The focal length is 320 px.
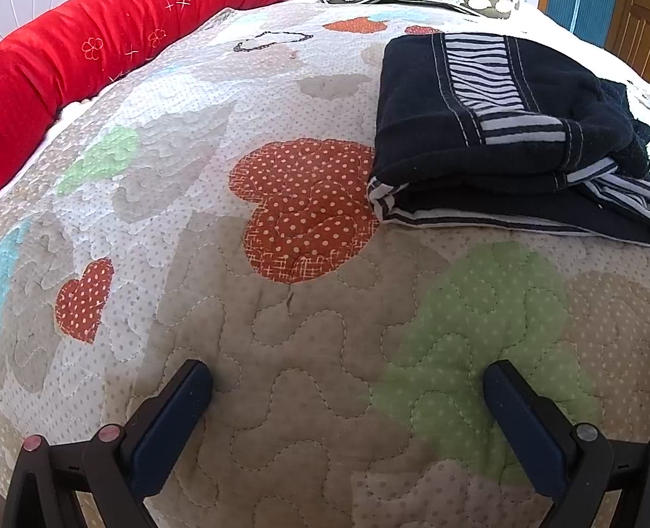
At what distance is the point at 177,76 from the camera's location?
0.926 feet

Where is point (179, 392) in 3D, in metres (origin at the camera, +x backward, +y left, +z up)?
(-0.085, 0.044, -0.038)

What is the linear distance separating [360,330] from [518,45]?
17.8 cm

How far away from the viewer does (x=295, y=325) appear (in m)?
0.112

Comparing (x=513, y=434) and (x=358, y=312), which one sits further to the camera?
(x=358, y=312)

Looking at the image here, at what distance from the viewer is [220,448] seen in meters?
0.091

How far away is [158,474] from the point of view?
6.5 cm

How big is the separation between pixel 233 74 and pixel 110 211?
7.18 inches

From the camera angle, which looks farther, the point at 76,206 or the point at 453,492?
the point at 76,206

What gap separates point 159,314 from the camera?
0.392 ft

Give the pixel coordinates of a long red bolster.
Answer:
(103, 46)

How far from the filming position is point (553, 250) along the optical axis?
0.118 meters

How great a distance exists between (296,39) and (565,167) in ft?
1.144

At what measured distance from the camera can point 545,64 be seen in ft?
0.386

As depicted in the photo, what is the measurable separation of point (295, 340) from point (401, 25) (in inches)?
16.28

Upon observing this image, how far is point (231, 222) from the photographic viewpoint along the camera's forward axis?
143 millimetres

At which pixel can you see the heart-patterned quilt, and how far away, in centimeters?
(298, 335), 11.0 centimeters

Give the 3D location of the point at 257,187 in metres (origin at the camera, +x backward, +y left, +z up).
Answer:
(-0.156, 0.034, 0.038)

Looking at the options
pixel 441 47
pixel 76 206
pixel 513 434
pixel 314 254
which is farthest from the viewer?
pixel 76 206
